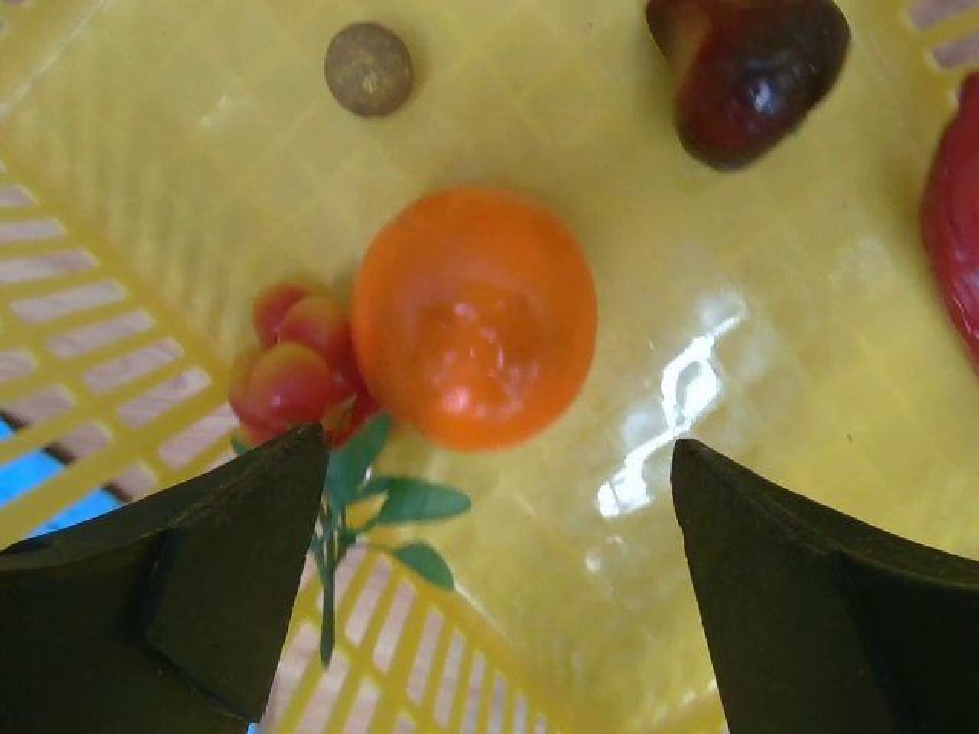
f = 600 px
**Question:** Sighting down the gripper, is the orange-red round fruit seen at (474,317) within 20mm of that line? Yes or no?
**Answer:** yes

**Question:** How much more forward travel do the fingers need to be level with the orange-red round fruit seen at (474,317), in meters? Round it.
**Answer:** Counting only the direction the gripper points, the orange-red round fruit seen at (474,317) is ahead of the jaw tips by 0.04m.

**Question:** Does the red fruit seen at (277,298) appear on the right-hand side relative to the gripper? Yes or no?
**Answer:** no

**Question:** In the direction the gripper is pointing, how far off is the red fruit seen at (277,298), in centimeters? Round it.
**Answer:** In the pointing direction, the distance still to close between the jaws and the red fruit seen at (277,298) is 7cm.

